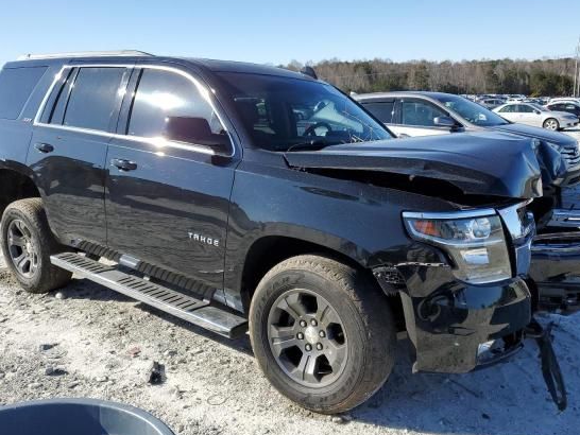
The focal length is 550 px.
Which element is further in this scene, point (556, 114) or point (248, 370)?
point (556, 114)

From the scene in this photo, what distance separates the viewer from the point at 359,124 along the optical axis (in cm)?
436

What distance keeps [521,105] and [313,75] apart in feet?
87.0

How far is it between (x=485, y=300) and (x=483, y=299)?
0.01 m

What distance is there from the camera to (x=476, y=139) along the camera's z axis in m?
3.26

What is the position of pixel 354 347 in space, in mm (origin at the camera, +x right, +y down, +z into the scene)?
(336, 678, 2854)

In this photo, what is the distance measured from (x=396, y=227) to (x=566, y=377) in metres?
1.82

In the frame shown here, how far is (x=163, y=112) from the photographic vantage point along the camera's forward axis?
3885mm

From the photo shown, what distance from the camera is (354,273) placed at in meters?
2.91

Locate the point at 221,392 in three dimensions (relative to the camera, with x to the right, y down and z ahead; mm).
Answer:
(-422, 1077, 3405)

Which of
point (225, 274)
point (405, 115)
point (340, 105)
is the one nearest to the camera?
point (225, 274)

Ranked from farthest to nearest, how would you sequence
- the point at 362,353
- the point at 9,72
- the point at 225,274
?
the point at 9,72, the point at 225,274, the point at 362,353

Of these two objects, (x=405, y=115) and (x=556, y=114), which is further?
(x=556, y=114)

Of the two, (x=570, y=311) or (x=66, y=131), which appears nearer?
(x=570, y=311)

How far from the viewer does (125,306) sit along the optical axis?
4796 mm

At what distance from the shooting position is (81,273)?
4.32 m

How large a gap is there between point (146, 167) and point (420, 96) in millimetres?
6993

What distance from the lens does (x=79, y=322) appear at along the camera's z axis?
4.46 metres

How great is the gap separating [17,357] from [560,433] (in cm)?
348

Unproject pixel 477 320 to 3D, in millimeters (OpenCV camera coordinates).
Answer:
(939, 518, 2718)

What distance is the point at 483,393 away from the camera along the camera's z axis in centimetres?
341

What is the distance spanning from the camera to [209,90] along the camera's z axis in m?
3.67

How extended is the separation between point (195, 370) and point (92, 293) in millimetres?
1916
